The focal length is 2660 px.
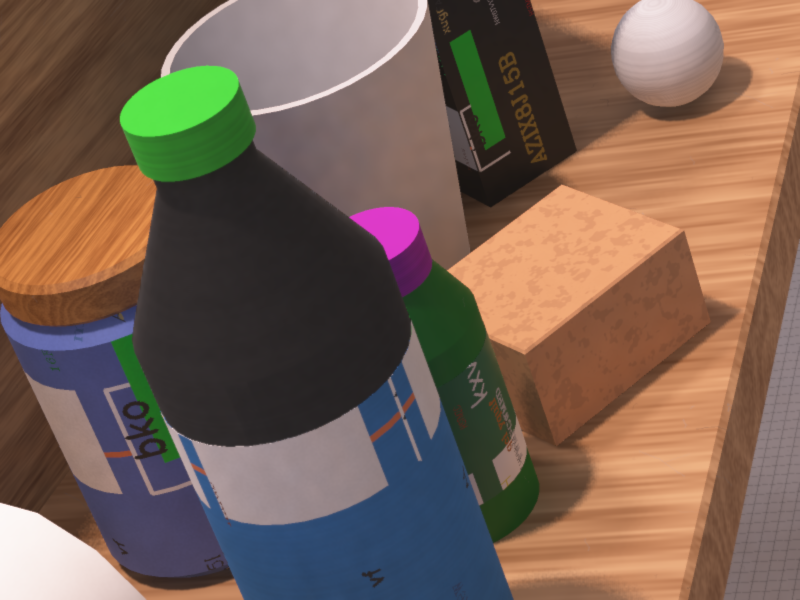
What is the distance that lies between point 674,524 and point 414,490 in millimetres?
121

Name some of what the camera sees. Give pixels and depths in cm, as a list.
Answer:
- ball (667,51): 92.2 cm
- box (581,305): 80.0 cm

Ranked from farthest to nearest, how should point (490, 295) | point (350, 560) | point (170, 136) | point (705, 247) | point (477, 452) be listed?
point (705, 247)
point (490, 295)
point (477, 452)
point (350, 560)
point (170, 136)

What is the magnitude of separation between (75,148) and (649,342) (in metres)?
0.203

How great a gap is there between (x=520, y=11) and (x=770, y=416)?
1.453m

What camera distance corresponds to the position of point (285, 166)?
0.841 meters

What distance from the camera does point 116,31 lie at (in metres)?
0.896

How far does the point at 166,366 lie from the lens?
25.51 inches

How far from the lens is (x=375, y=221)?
75.3cm

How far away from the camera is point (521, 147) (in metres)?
0.928

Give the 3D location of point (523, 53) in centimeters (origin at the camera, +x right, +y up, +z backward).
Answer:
(4.3, 8.5, -91.5)

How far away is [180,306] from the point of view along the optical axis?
641 mm

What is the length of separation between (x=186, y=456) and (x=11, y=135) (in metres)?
0.212

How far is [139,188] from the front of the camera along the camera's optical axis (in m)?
0.778

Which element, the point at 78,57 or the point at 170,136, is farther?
the point at 78,57

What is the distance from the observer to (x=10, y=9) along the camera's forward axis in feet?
2.775

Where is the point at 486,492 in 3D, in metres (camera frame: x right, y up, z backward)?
(0.025, -0.056, -0.773)

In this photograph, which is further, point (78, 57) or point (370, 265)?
point (78, 57)
